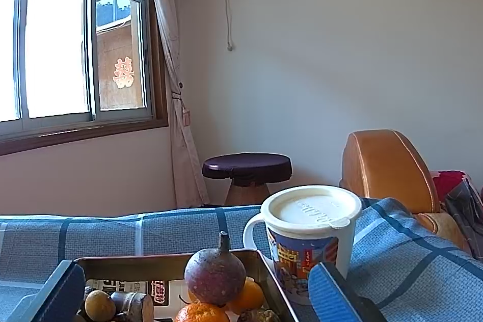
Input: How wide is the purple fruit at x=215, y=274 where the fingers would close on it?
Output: Maybe 5 centimetres.
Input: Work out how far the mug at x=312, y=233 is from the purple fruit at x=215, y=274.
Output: Roughly 9 centimetres.
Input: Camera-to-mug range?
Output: Roughly 25 centimetres.
